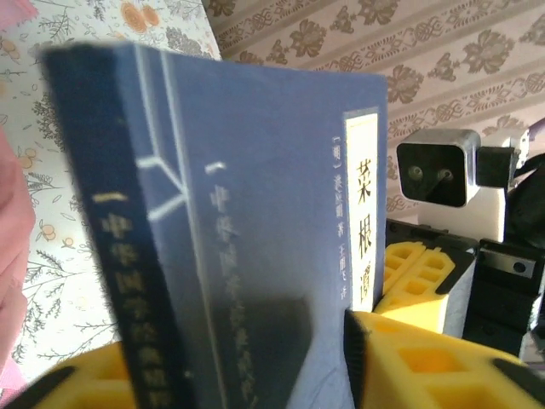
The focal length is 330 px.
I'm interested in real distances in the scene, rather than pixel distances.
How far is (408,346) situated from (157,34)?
0.534m

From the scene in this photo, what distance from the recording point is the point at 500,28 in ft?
1.683

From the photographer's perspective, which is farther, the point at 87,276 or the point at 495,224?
the point at 87,276

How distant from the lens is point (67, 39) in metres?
0.345

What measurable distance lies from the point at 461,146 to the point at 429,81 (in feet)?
1.522

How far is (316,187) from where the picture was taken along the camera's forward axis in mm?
86

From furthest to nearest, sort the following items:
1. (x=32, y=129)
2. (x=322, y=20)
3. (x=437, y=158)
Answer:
1. (x=322, y=20)
2. (x=32, y=129)
3. (x=437, y=158)

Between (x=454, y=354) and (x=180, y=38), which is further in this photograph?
(x=180, y=38)

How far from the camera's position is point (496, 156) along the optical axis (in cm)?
17.8

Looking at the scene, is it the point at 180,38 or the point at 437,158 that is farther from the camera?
the point at 180,38

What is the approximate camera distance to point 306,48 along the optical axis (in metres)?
0.625

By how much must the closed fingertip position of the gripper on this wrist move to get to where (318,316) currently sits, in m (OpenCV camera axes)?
(0.010, -0.003, -0.001)

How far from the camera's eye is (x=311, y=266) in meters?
0.087

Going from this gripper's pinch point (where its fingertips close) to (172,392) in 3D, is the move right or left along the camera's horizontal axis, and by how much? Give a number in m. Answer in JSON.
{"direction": "left", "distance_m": 0.018}

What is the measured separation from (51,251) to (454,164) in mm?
314

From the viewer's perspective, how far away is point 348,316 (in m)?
0.088

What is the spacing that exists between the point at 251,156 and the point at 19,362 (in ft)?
0.946

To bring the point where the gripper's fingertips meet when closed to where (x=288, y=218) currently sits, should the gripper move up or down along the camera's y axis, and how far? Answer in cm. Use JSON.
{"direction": "up", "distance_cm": 3.1}

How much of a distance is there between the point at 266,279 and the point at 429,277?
5.14 inches

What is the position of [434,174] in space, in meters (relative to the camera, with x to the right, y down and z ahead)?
(0.094, -0.018, 0.195)

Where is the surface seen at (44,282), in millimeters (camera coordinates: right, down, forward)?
(-191, 64, 271)

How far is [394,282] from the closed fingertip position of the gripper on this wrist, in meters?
0.096

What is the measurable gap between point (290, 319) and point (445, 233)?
16.1 cm

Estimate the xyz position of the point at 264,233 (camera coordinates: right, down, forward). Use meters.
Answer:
(-0.002, 0.006, 0.067)

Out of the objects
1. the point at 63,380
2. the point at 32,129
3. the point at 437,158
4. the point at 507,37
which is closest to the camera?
the point at 63,380

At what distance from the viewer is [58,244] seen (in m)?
0.288

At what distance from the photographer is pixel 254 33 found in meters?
0.651
